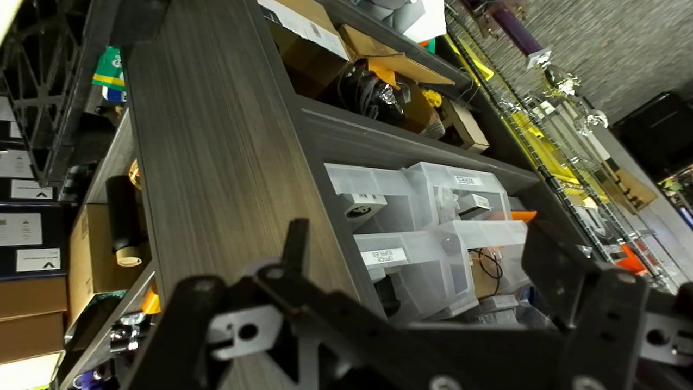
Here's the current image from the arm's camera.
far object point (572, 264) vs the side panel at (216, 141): The side panel at (216, 141).
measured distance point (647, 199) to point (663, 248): 40 centimetres.
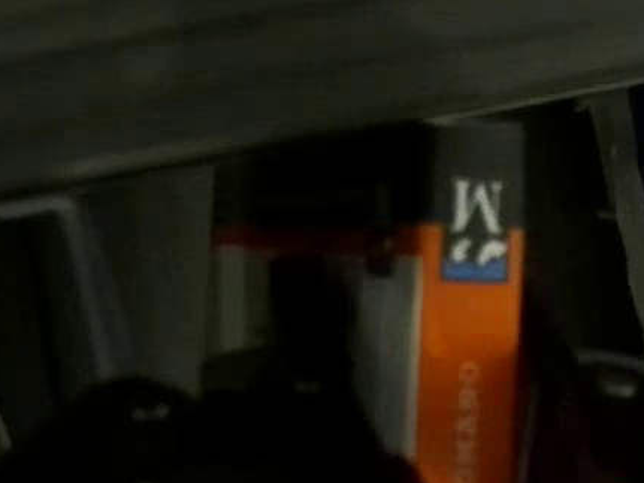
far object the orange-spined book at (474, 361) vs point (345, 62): The orange-spined book at (474, 361).
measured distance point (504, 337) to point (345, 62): 5 centimetres.
